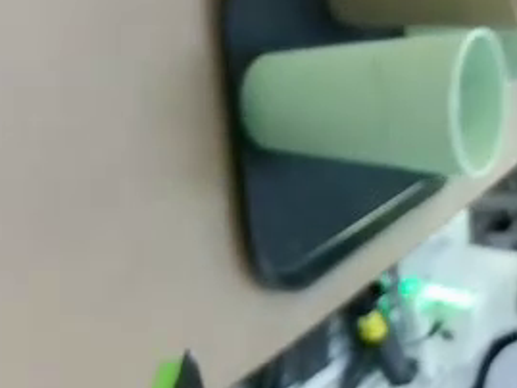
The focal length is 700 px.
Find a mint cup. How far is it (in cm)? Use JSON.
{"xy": [416, 104], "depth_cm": 39.1}
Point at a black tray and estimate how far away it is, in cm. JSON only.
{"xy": [308, 210], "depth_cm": 53.9}
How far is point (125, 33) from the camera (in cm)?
38.7
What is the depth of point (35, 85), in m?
0.337
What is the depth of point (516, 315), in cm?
95.3
